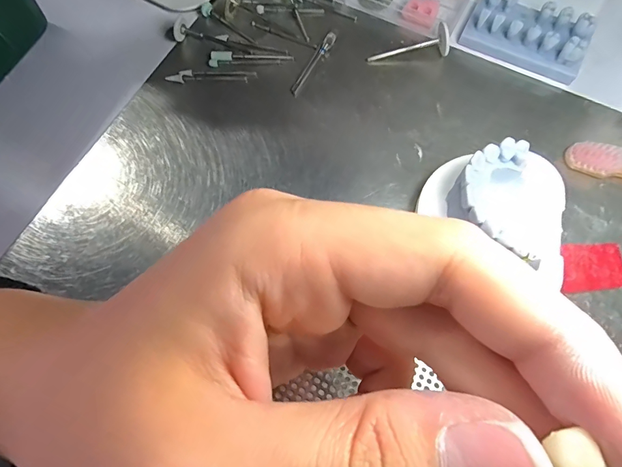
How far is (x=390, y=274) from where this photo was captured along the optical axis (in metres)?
0.072

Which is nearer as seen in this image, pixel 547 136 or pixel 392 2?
pixel 547 136

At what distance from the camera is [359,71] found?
0.745ft

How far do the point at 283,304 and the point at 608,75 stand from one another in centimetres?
25.6

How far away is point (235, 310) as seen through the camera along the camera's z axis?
2.97 inches

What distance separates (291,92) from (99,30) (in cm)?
13.5

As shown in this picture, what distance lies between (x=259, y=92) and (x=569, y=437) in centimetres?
21.1

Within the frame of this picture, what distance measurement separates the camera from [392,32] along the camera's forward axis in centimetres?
23.6

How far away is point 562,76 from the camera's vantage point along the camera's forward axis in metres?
0.221

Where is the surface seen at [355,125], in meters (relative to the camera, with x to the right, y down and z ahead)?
(0.025, -0.061, 0.213)

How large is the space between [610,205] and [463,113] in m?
0.090

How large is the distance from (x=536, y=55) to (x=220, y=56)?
0.187 meters

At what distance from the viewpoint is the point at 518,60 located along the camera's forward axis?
0.225 metres

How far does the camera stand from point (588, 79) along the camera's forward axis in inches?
8.71

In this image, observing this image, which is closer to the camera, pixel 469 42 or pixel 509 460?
pixel 509 460

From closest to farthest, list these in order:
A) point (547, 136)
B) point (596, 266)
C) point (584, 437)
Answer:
point (584, 437), point (596, 266), point (547, 136)

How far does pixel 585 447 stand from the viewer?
0.062 metres

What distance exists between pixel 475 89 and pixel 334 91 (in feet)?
0.272

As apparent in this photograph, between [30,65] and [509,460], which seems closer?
[509,460]

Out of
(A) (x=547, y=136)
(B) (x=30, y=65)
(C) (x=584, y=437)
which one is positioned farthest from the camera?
(B) (x=30, y=65)

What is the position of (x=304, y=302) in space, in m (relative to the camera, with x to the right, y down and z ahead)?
(-0.001, 0.014, 0.078)

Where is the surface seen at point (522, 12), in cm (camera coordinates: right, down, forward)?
(12.9, -13.5, 23.0)

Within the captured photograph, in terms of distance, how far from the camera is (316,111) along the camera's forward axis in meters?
0.217
